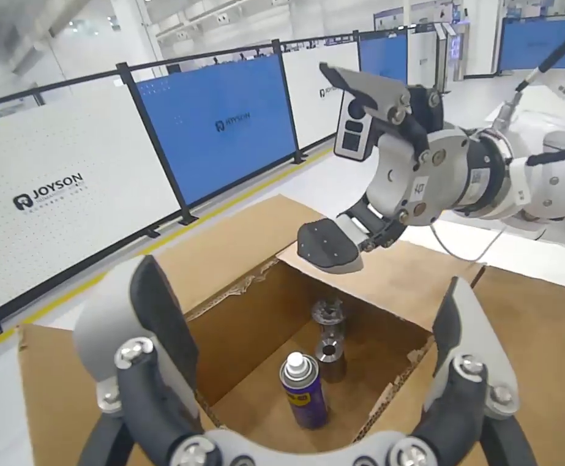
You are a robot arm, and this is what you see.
Is it pixel x=527, y=253 or pixel x=348, y=132 that's closer to the camera?
[1] pixel x=348, y=132
[2] pixel x=527, y=253
[1] pixel x=348, y=132
Please tell me the depth of pixel x=180, y=400 as seen from the camera.
[1] 7.6 cm
[2] 3.9 cm
[1] 7.6 cm
In this image, which is closer: pixel x=218, y=398 or pixel x=329, y=447?
[1] pixel x=329, y=447
[2] pixel x=218, y=398
[1] pixel x=329, y=447
Which object has the greater depth, pixel x=427, y=36 or pixel x=395, y=128?
[1] pixel x=395, y=128
[2] pixel x=427, y=36
[2] pixel x=427, y=36
